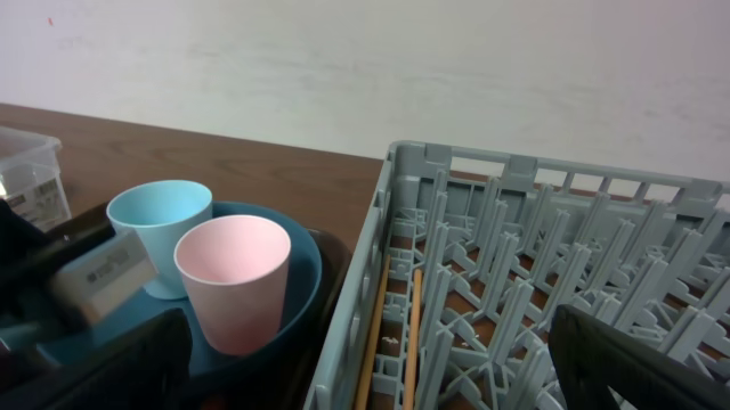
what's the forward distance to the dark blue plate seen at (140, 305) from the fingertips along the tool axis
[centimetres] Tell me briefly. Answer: Close to 17.0 centimeters.
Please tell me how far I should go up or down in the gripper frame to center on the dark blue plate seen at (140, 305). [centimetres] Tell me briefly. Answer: Move 13.5 centimeters down.
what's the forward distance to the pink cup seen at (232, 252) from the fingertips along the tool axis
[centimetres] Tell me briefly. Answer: Close to 18.6 centimeters.
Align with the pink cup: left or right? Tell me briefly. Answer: left
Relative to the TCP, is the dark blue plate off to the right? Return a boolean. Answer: false
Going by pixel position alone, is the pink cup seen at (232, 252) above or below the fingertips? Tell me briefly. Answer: In the image, the pink cup seen at (232, 252) is above the fingertips.
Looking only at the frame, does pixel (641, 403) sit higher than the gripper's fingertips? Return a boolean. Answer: False.
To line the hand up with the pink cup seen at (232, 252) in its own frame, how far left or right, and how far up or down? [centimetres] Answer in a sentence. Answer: It's 10.7 centimeters left and 9.1 centimeters down in the gripper's frame.
